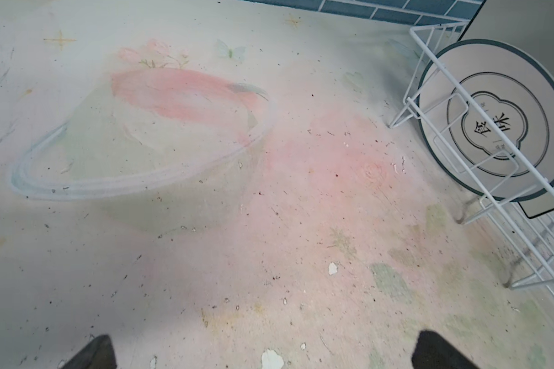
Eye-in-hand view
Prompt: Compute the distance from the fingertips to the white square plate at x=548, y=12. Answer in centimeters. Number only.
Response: 43.6

